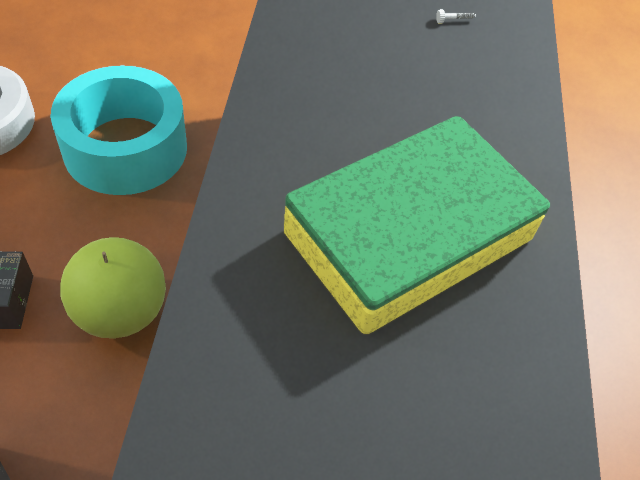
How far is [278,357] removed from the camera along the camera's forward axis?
27.1 centimetres

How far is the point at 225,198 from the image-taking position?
1.029 feet

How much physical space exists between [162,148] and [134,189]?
0.05 metres

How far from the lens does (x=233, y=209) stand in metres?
0.31

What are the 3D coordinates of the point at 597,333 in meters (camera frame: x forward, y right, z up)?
(0.559, 0.217, -0.073)

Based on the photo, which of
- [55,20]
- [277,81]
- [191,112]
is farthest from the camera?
[55,20]

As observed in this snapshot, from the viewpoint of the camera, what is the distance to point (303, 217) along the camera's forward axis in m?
0.28

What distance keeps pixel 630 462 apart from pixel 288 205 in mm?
357

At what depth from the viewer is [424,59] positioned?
379mm

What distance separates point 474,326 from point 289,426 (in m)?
0.09

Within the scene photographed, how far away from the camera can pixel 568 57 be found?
75.7 centimetres

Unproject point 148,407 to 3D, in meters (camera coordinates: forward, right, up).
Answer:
(0.255, -0.061, -0.060)

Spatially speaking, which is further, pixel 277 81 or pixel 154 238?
pixel 154 238

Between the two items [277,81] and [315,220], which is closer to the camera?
[315,220]

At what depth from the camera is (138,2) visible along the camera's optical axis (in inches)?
29.75

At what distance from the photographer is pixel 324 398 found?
262 millimetres

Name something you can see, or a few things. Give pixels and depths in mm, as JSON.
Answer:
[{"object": "sponge", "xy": [411, 221], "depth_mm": 282}]

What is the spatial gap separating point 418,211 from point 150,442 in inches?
5.23
